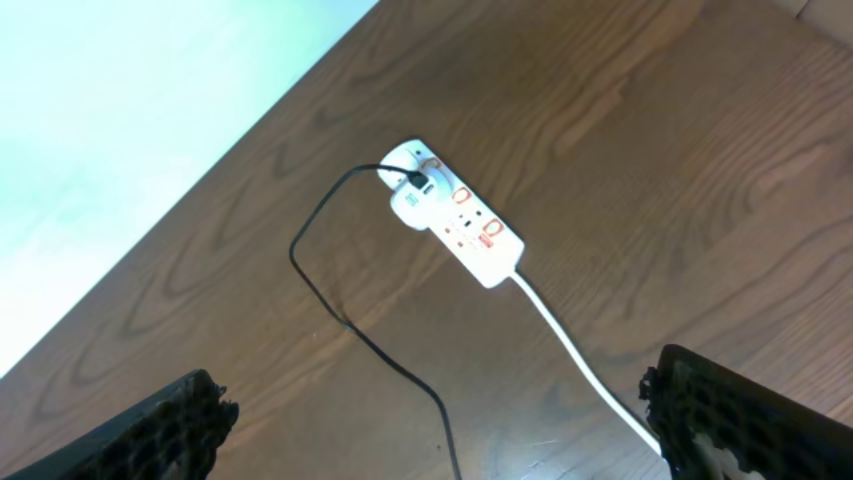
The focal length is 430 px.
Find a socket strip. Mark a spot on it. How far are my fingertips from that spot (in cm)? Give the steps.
Where the fingertips would meet: at (421, 396), depth ≈ 9.5 cm
Socket strip: at (481, 240), depth ≈ 48.4 cm
Ahead = object depth - fingertip depth = 48.4 - 9.5 = 38.9 cm
Right of the fingertips ≈ 6.6 cm
Down from the fingertips ≈ -3.2 cm
Straight-line distance = sqrt(ahead^2 + right^2 + down^2) = sqrt(38.9^2 + 6.6^2 + (-3.2)^2) = 39.6 cm
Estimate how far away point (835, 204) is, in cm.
41.7
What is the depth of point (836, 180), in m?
0.420
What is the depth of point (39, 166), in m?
0.485
